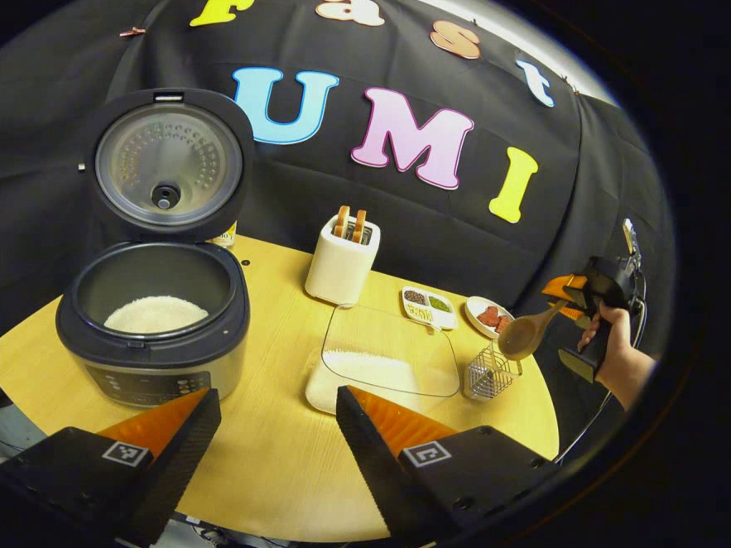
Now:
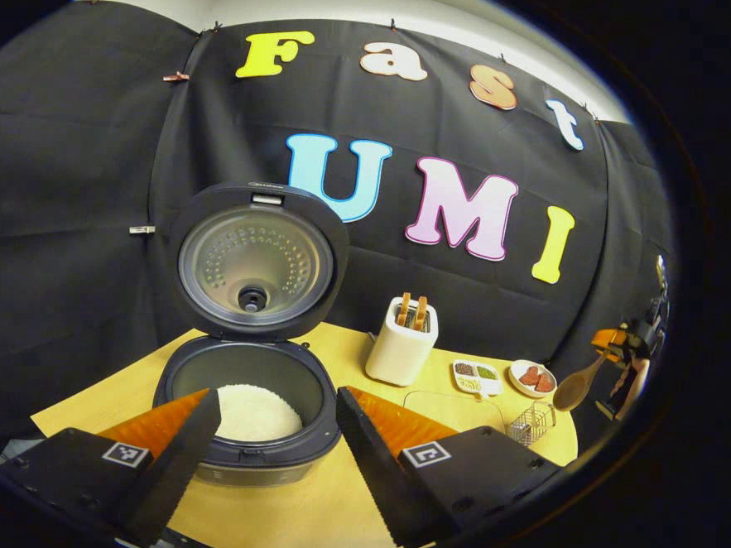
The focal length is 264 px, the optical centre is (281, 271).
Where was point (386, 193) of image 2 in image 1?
[331, 118]
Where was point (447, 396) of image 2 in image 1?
[394, 322]
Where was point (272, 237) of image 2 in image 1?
[181, 134]
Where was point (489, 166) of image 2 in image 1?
[443, 101]
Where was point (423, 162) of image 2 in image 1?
[371, 92]
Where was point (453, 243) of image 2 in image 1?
[401, 168]
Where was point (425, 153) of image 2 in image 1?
[373, 84]
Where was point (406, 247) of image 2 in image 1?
[352, 169]
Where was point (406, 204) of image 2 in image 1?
[351, 128]
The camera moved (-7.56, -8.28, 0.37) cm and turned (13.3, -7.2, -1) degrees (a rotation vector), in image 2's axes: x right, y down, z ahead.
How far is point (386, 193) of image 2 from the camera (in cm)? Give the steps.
In image 1: (331, 118)
Lens distortion: too large to triangulate
Estimated depth ≈ 72.0 cm
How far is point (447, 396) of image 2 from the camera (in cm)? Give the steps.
In image 1: (394, 322)
Lens distortion: too large to triangulate
Estimated depth ≈ 46.6 cm
